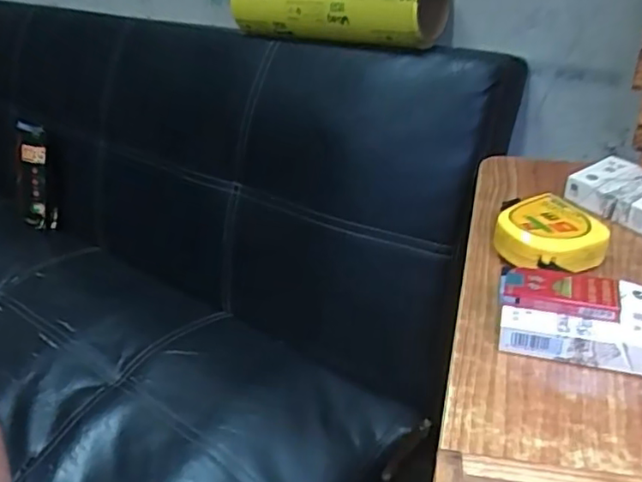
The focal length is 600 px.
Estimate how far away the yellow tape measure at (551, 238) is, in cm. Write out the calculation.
Edge pixels: (494, 225), (610, 236)
Actual size ≈ 8.6 cm
Size in pixels = √((610 − 494)² + (236 − 225)²) = 117 px
Depth = focal length × actual size ÷ size in pixels = 600 × 8.6 ÷ 117 = 44.1 cm
